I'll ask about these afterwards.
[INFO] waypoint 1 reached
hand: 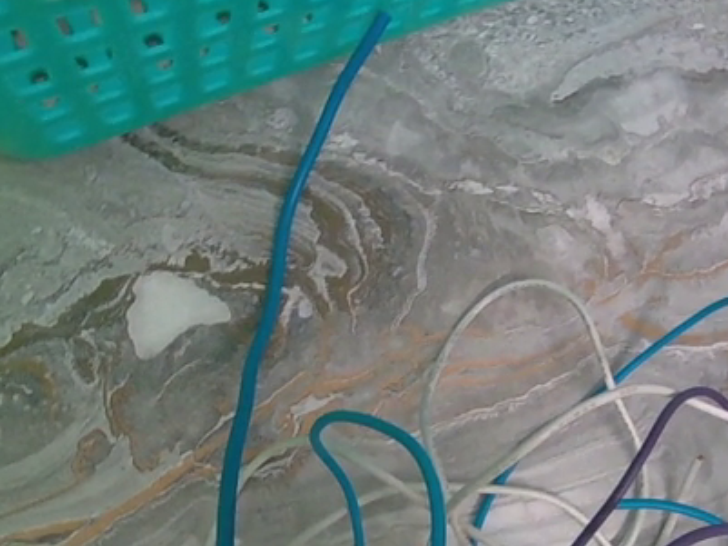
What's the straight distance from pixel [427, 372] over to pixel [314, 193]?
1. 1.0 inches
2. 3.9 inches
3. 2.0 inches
3. 2.0 inches
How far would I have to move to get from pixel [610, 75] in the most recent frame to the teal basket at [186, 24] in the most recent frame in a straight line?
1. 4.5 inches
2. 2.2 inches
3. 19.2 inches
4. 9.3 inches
1. 4.5 inches
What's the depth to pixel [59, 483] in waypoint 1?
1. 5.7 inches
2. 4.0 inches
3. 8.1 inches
1. 5.7 inches
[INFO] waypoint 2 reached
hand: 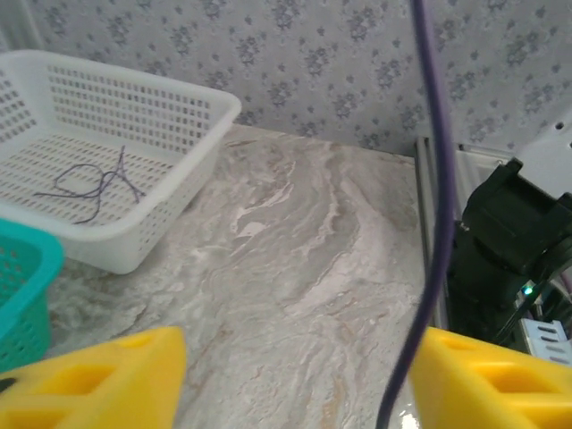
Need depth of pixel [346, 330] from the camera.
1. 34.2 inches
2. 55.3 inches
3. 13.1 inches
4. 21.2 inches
3. 13.1 inches
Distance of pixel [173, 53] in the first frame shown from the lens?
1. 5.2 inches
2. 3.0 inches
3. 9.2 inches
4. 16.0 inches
1. 5.2 inches
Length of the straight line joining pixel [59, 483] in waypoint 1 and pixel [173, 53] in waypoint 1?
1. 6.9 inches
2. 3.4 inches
2. 3.4 inches
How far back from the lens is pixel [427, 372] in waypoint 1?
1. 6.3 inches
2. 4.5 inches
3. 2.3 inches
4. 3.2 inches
1. 6.3 inches
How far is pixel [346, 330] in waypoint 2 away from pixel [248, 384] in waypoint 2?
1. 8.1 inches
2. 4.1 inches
2. 4.1 inches
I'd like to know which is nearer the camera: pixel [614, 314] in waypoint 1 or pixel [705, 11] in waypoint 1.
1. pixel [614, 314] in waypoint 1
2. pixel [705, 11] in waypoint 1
1. pixel [614, 314] in waypoint 1
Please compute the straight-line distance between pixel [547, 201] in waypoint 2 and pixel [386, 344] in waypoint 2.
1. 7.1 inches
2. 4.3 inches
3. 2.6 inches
1. 7.1 inches
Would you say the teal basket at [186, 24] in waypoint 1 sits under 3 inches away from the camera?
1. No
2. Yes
1. No
